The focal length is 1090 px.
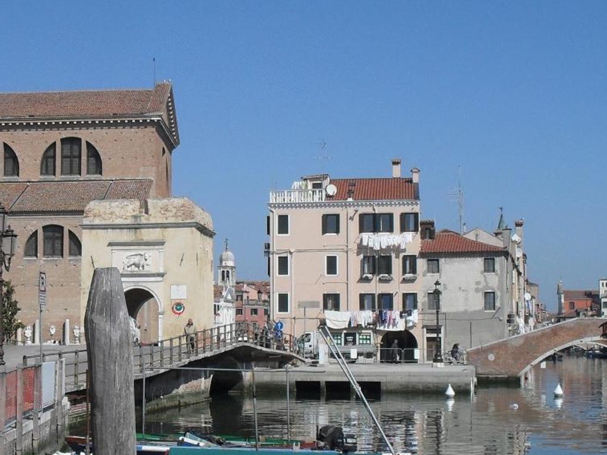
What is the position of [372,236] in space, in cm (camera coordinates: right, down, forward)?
(388, 53, 6236)

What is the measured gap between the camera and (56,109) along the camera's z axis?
2167 inches

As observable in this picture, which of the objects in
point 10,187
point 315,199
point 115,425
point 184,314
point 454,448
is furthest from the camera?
point 315,199

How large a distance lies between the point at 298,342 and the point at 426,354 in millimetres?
9618

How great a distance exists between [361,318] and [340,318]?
2.57 m

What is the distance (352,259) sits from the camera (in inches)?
2476

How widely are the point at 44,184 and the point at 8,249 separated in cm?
2944

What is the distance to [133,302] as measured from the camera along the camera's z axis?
160ft

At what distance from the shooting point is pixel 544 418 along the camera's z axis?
40.3m

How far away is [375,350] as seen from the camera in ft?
194

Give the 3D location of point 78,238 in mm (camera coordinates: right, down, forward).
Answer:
(-10506, 495, 50245)

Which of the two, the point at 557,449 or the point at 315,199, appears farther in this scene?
the point at 315,199

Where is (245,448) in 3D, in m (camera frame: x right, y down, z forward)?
(-1.09, 4.16, 20.32)

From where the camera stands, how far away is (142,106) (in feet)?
179

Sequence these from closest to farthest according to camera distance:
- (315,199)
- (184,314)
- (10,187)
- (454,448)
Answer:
(454,448) → (184,314) → (10,187) → (315,199)

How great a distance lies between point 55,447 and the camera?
25.0 m

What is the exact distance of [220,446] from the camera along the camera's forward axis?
21.2m

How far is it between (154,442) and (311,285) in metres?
41.9

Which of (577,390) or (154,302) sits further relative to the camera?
(577,390)

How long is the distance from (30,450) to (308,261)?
4167cm

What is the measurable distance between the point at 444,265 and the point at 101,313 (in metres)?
63.0

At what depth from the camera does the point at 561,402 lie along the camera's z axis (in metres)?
47.0

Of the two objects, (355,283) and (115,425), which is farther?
(355,283)
